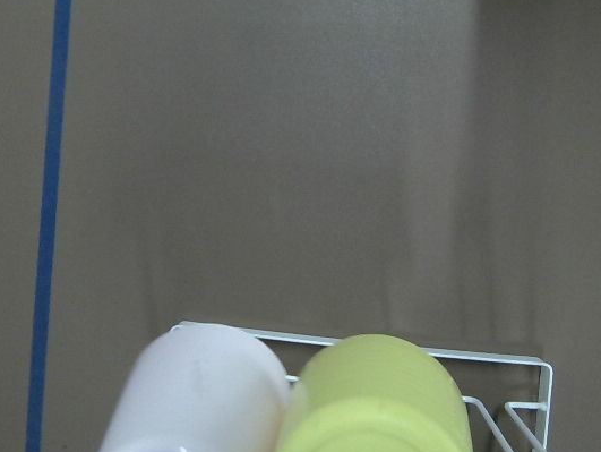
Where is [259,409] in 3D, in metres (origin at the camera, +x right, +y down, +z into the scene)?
(-0.015, 0.069, 0.196)

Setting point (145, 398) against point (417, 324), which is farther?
point (417, 324)

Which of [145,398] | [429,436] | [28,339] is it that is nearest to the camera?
[429,436]

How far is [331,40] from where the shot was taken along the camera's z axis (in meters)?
0.322

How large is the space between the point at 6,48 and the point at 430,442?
0.336 m

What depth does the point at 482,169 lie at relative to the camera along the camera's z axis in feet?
1.037

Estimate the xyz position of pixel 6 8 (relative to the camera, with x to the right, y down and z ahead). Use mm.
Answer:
(-183, -136, 336)

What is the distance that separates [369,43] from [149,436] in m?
0.252

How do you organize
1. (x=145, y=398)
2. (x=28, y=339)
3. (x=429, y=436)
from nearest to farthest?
(x=429, y=436) < (x=145, y=398) < (x=28, y=339)

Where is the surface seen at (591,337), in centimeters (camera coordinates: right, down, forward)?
(17.8, 6.8, 31.2)

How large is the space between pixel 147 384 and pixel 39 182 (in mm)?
198

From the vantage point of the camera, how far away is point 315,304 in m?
0.323

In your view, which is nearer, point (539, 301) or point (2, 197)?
point (539, 301)

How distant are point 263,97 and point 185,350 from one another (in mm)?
175

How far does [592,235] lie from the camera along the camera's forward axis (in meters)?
0.312

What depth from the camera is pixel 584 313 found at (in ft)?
1.025

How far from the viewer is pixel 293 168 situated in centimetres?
32.4

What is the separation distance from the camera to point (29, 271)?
1.099 ft

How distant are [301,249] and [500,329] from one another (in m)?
0.132

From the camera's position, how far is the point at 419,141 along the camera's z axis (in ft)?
1.046

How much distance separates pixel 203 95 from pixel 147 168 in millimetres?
57

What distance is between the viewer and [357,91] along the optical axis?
32.1 centimetres
